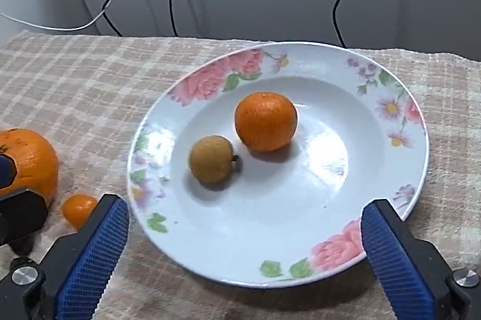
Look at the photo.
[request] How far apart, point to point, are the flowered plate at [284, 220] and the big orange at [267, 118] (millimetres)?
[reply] Somewhere around 61 millimetres.
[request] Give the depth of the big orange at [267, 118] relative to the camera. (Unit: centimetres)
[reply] About 22.0 centimetres.
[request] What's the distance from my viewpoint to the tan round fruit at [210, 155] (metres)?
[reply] It's 0.218 metres away.
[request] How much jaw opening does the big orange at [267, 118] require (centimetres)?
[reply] I'd say 3.9 centimetres.
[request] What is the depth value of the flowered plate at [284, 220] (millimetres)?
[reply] It's about 201 millimetres away.
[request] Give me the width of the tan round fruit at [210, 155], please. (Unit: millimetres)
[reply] About 27 millimetres, judging by the image.
